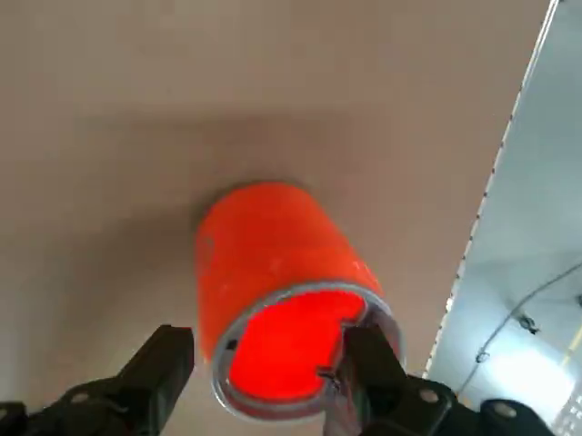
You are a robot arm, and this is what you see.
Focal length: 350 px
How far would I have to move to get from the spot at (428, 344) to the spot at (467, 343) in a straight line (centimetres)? 157.4 centimetres
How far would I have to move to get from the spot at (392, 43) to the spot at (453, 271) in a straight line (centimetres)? 38.5 centimetres
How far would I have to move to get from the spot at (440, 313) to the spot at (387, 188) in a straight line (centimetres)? 29.9 centimetres
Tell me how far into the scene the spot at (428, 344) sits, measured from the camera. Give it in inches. 26.6 inches
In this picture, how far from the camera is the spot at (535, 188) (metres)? 1.605 metres
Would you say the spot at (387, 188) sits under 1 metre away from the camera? yep
